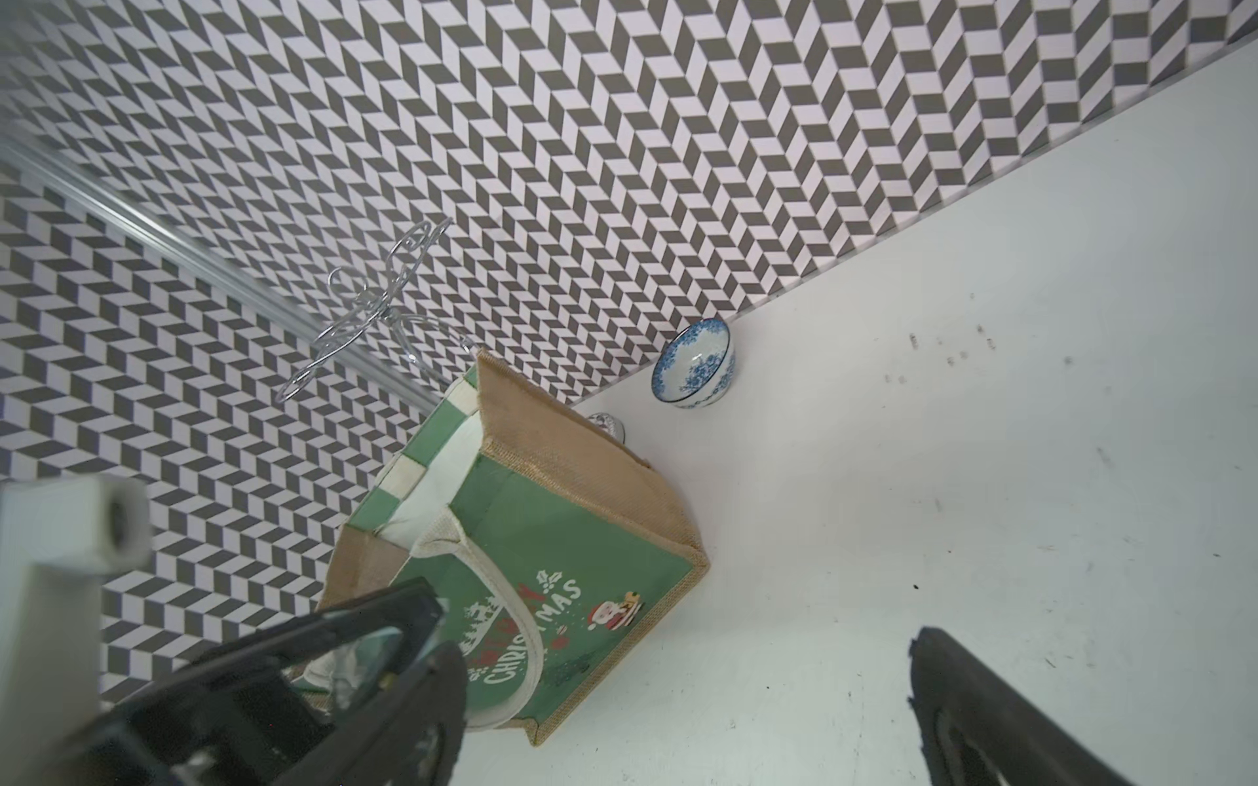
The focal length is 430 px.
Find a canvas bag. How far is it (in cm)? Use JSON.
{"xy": [544, 528], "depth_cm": 34.4}
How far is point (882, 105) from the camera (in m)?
0.430
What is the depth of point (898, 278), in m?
0.457
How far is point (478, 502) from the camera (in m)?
0.308
